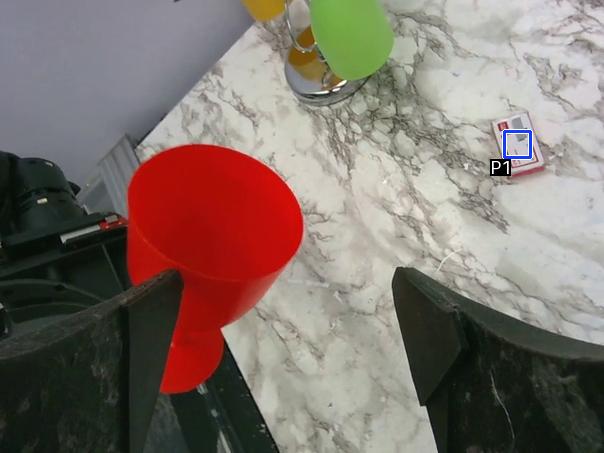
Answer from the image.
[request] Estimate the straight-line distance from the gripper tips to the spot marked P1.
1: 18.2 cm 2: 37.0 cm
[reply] 2
